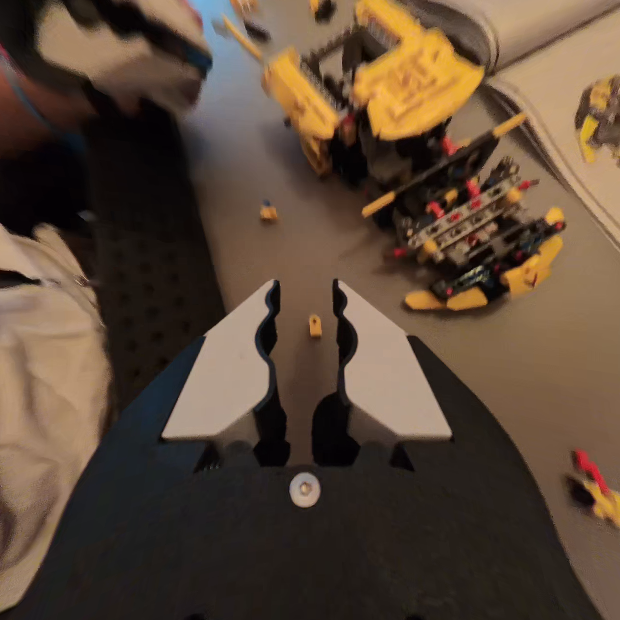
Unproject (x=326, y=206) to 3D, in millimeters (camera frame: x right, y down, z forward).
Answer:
(14, -90, 227)

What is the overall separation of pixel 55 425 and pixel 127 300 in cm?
12.0

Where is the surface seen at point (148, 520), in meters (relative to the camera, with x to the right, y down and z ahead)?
(-0.028, 0.037, 0.045)

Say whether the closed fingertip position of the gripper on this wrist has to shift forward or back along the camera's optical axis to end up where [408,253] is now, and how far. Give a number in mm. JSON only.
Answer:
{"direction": "forward", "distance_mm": 33}

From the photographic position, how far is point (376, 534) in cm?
4.4

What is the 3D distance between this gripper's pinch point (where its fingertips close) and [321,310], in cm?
5.8

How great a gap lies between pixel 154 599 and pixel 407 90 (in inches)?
8.98

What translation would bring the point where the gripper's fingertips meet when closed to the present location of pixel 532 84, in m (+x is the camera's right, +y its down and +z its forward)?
(0.173, -0.159, 0.049)

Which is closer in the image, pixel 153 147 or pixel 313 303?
pixel 313 303

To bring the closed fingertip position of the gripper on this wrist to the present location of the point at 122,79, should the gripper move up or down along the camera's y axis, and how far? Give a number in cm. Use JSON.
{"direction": "up", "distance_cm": 10.1}

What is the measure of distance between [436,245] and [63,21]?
0.794 feet

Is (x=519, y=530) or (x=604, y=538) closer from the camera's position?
(x=519, y=530)

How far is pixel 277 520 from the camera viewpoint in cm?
4.6

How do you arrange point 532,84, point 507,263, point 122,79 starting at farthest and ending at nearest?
point 532,84, point 507,263, point 122,79

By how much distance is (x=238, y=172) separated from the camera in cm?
25.0

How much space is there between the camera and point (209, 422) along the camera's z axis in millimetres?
66

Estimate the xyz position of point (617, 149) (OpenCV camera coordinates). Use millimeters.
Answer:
(223, -116, 189)

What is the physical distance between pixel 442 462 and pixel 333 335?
14.5 centimetres

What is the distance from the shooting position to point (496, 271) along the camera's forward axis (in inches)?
6.54

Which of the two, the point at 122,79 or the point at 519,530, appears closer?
the point at 519,530

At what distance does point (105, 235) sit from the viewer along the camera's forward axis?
0.235 m

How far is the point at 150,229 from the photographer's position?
0.228 metres

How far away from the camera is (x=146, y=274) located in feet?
0.718

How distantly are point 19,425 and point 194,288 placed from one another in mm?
169

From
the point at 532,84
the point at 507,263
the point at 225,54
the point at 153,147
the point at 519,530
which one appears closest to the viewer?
the point at 519,530

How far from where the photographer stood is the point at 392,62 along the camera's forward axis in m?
0.165
